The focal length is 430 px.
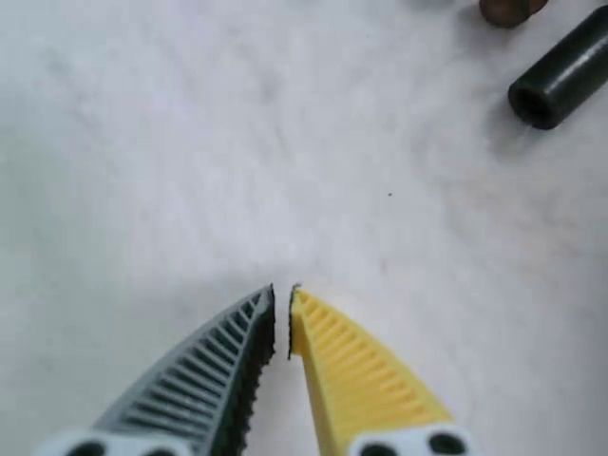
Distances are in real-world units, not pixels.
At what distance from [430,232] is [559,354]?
57 mm

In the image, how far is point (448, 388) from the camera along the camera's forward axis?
0.472 feet

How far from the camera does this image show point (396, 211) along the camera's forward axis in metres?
0.152

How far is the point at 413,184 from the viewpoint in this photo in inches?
5.97

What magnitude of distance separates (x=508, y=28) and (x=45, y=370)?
0.209 metres

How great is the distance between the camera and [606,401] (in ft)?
0.453

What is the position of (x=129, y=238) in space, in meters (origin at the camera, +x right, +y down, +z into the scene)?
(-0.067, 0.004, 0.162)

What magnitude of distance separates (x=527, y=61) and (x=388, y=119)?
0.168ft

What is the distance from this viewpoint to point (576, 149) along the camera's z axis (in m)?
0.146

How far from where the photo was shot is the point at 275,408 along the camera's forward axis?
147mm

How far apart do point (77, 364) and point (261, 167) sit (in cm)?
10.0

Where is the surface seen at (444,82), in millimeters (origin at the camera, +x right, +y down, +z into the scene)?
(49, -52, 153)

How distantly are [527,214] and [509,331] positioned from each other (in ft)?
0.131

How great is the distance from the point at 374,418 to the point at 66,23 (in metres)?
0.186

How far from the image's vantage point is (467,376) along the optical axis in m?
0.144

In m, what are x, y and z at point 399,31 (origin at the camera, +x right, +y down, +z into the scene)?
(0.034, -0.071, 0.156)

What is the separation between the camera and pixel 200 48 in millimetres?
166

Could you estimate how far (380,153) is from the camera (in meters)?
0.154
